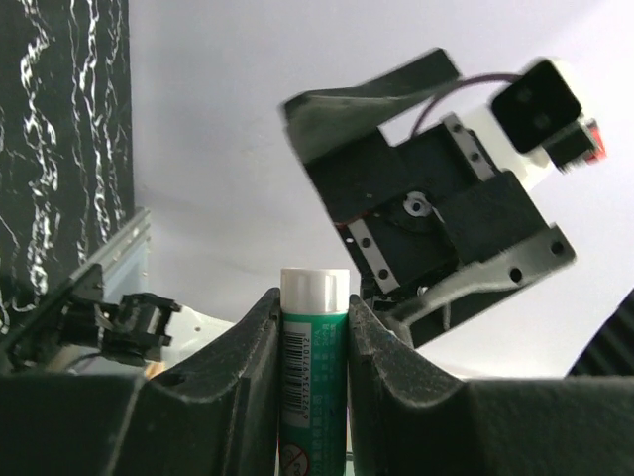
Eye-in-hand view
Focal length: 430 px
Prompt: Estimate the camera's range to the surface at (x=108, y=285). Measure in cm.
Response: around 69.8 cm

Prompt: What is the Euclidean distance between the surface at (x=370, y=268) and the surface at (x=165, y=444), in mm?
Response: around 203 mm

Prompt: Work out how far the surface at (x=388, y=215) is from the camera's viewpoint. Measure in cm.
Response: around 24.8 cm

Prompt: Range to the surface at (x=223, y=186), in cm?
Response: around 78.0 cm

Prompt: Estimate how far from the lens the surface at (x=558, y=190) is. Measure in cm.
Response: around 72.3 cm

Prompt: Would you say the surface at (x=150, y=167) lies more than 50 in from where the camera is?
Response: no

